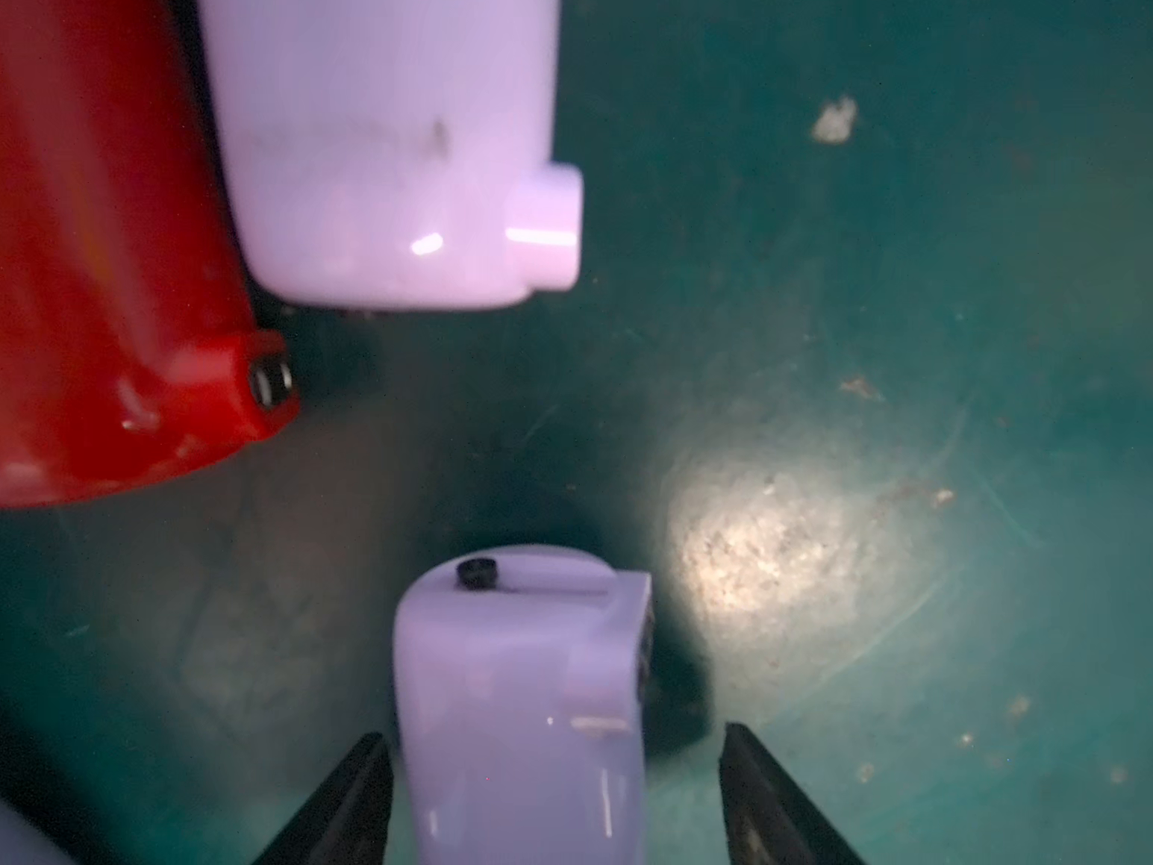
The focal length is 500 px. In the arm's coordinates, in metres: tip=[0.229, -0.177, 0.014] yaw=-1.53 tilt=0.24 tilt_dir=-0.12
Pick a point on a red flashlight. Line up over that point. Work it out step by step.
Red flashlight: pixel (39, 241)
Going straight down, the gripper lands at: (554, 702)
Error right in the image ≈ -0.052 m
Error up in the image ≈ 0.077 m
Image right, in the arm's axes = (cos(yaw), sin(yaw)) = (cos(-1.53), sin(-1.53)) = (0.041, -0.999)
Image up, in the arm's axes = (-sin(yaw), cos(yaw)) = (0.999, 0.041)
Move = error right × image right + error up × image up = -0.052 × (0.041, -0.999) + 0.077 × (0.999, 0.041) = (0.075, 0.055) m
Goal = tip + move = (0.229, -0.177) + (0.075, 0.055) = (0.304, -0.122) m
Length of the move = √(0.075² + 0.055²) = 0.093 m
Already lined up (within 0.02 m)? 0.093 ≥ 0.02, so no
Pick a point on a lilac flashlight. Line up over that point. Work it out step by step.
Lilac flashlight: pixel (521, 705)
Going straight down, the gripper lands at: (554, 702)
Error right in the image ≈ -0.005 m
Error up in the image ≈ 0.021 m
Image right, in the arm's axes = (cos(yaw), sin(yaw)) = (cos(-1.53), sin(-1.53)) = (0.041, -0.999)
Image up, in the arm's axes = (-sin(yaw), cos(yaw)) = (0.999, 0.041)
Move = error right × image right + error up × image up = -0.005 × (0.041, -0.999) + 0.021 × (0.999, 0.041) = (0.021, 0.006) m
Goal = tip + move = (0.229, -0.177) + (0.021, 0.006) = (0.250, -0.171) m
Length of the move = √(0.021² + 0.006²) = 0.022 m
Already lined up (within 0.02 m)? 0.022 ≥ 0.02, so no
